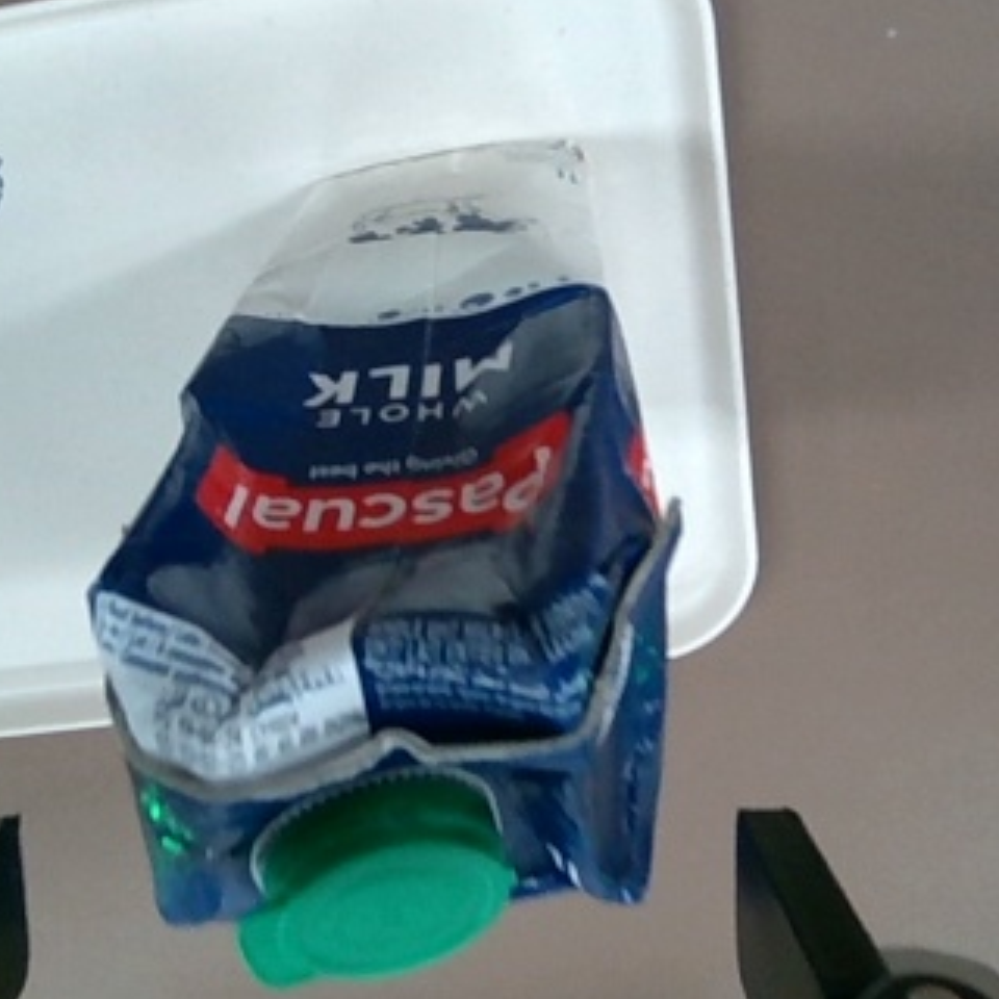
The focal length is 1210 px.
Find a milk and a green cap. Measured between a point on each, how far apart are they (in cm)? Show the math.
Milk: at (388, 572), depth ≈ 15.0 cm
Green cap: at (376, 885), depth ≈ 14.1 cm
Difference across the image ≈ 3.6 cm
Depth difference = 15.0 - 14.1 = 0.9 cm
Total distance = √(difference across the image² + depth difference²) = √(3.6² + 0.9²) = 3.7 cm
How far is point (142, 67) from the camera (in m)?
0.31
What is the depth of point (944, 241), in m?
0.32
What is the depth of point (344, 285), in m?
0.23
